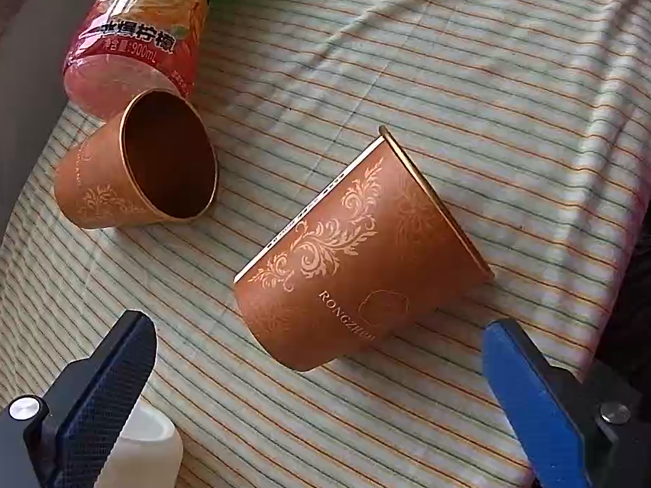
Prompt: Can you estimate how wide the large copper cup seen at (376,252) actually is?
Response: 5.5 cm

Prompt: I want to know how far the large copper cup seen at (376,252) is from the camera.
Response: 13.9 cm

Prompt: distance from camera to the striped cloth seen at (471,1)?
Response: 22.3 cm

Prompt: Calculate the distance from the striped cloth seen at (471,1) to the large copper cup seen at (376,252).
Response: 17.2 cm

